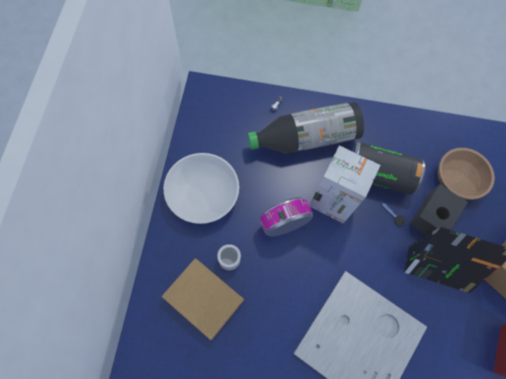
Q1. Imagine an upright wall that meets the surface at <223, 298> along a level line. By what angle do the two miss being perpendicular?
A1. about 0°

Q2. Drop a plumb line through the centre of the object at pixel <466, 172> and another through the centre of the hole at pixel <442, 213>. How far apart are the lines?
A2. about 106 mm

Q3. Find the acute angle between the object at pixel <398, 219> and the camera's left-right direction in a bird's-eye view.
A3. about 39°

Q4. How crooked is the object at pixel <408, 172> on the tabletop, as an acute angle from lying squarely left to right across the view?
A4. about 16°

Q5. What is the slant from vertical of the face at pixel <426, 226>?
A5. about 1°

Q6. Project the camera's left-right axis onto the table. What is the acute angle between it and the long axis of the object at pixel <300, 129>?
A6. about 13°

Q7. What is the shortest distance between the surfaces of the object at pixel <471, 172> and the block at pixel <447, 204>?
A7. about 12 mm

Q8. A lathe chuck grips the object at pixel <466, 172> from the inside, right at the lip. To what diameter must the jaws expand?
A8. about 90 mm

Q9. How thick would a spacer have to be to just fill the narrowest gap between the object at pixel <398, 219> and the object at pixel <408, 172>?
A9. about 28 mm

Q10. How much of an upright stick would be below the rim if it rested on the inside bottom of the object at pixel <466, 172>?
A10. about 23 mm

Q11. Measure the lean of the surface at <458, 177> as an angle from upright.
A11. about 90°

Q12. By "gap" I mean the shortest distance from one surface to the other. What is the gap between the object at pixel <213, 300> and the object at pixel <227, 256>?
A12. about 18 mm

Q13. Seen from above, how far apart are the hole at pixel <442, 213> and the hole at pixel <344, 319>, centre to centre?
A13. about 241 mm

